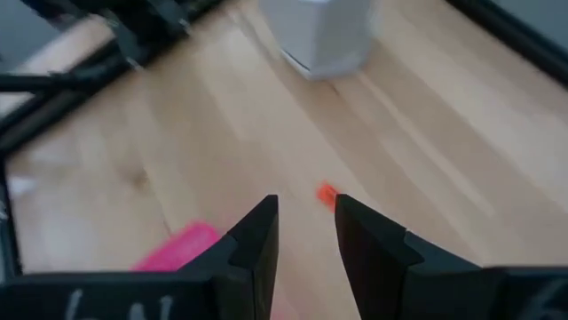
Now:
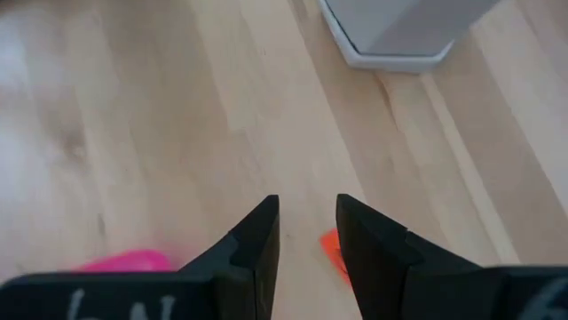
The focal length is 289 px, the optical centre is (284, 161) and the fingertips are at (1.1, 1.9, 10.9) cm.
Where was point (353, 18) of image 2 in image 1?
[296, 48]
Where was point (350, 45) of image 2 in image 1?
[303, 67]
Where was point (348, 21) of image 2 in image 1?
[296, 53]
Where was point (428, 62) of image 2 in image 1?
[355, 64]
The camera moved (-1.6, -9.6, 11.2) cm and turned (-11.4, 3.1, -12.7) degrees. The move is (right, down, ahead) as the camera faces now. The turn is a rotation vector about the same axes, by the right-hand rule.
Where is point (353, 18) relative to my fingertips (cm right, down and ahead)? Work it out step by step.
In image 1: (296, 48)
Lens distortion: small
Corrected for the turn = (296, 48) rotated by (11.4, -3.1, 12.7) degrees = (315, -19)
Disparity in x = 315 - 353 = -38 px
Pixels from centre = 315 - 284 = 31 px
Depth = (focal length × move right - pixels from centre × move ahead) / disparity = (289 × (-1.6) - 31 × 11.2) / (-38) = (-462.4 - 347.2) / (-38) = -809.6 / (-38) = 21.3 cm
Right of the camera = (x - centre x) × depth / focal length = (353 - 284) × 21.3 / 289 = 5.1 cm
Down from the camera = (y - centre y) × depth / focal length = (18 - 161) × 21.3 / 289 = -10.5 cm
Offset = (right, down, depth) - fingertips = (5.1, -10.5, 21.3) - (1.1, 1.9, 10.9) = (4.0, -12.4, 10.4) cm
Between the fingers? no
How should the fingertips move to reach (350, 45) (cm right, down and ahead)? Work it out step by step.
In image 1: (303, 67)
Lens distortion: small
Corrected for the turn = (303, 67) rotated by (11.4, -3.1, 12.7) degrees = (317, 5)
Disparity in y = 5 - 45 = -40 px
Pixels from centre = 5 - 161 = -156 px
Depth = (focal length × move down - pixels from centre × move ahead) / disparity = (289 × (-9.6) - (-156) × 11.2) / (-40) = (-2774.4 - (-1747.2)) / (-40) = -1027.2 / (-40) = 25.7 cm
Right of the camera = (x - centre x) × depth / focal length = (350 - 284) × 25.7 / 289 = 5.9 cm
Down from the camera = (y - centre y) × depth / focal length = (45 - 161) × 25.7 / 289 = -10.3 cm
Offset = (right, down, depth) - fingertips = (5.9, -10.3, 25.7) - (1.1, 1.9, 10.9) = (4.8, -12.2, 14.8) cm
Between the fingers? no
